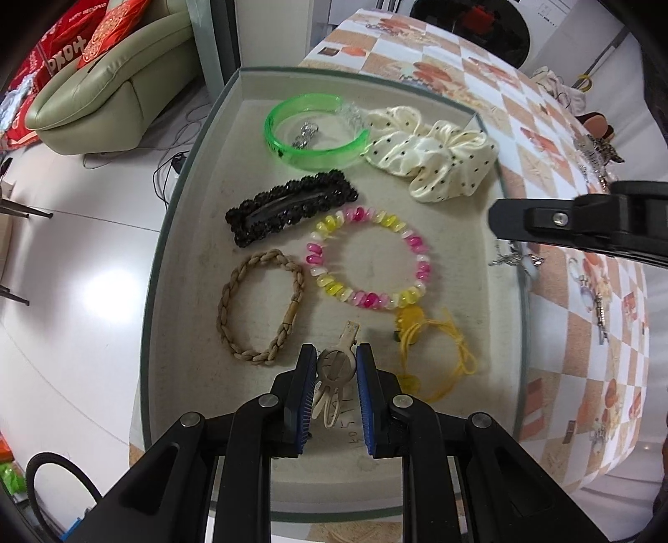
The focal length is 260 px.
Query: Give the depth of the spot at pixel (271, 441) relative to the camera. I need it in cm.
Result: ~6.6 cm.
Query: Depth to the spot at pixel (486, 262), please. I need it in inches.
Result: ~6.6 in.
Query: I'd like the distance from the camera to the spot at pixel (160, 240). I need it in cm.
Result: ~10.7 cm.
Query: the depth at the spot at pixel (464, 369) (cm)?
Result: ~13.7 cm.
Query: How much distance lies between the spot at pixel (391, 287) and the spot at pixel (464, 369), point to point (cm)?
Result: ~6.8 cm.
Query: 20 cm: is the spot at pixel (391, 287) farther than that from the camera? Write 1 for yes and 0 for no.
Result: 0
